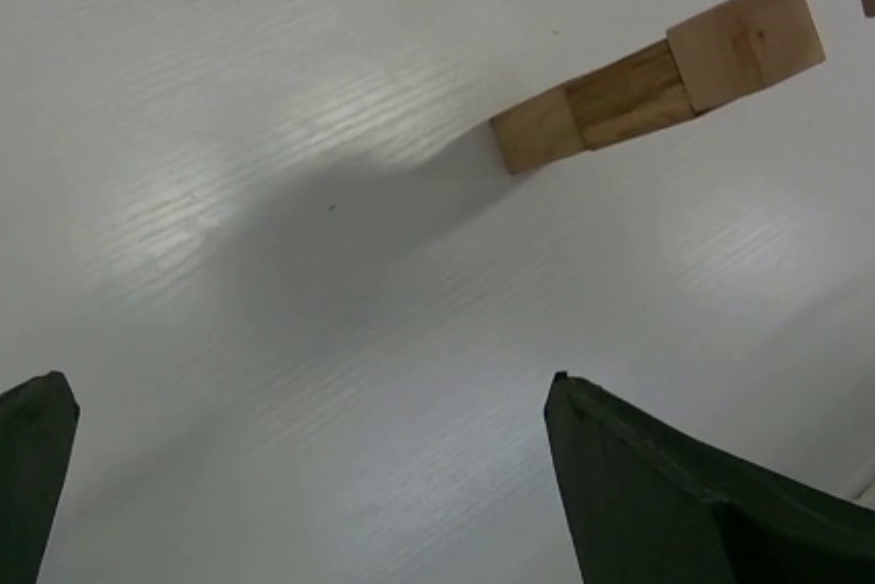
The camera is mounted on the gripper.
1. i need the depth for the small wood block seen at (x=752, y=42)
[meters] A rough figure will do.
~0.24 m
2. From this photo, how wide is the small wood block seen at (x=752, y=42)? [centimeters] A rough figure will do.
~3 cm
